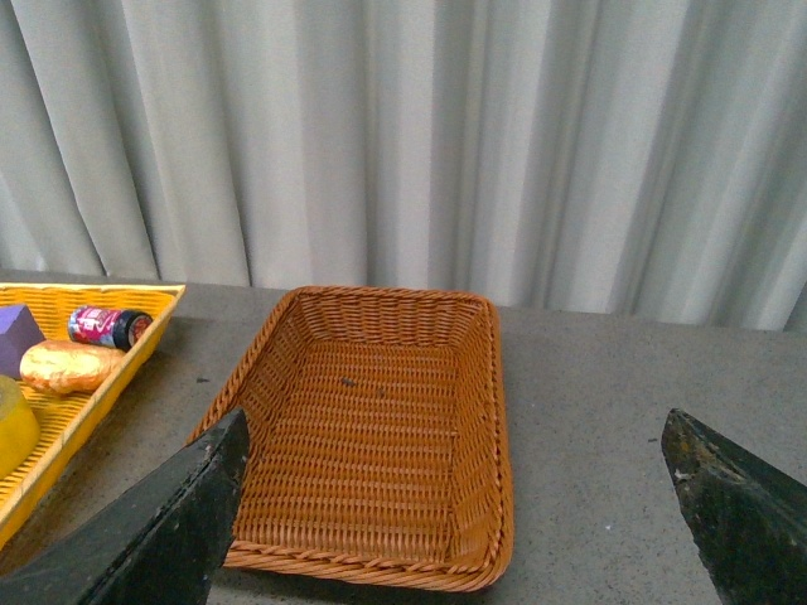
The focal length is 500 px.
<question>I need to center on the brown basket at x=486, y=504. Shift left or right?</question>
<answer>Right.</answer>
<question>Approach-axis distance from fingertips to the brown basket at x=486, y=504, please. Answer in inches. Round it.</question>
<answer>6 inches.</answer>
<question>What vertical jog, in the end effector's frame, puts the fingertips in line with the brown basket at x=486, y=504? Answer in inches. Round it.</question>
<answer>Down 9 inches.</answer>
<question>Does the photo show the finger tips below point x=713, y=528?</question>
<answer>No.</answer>
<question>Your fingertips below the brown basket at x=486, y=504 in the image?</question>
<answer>No.</answer>
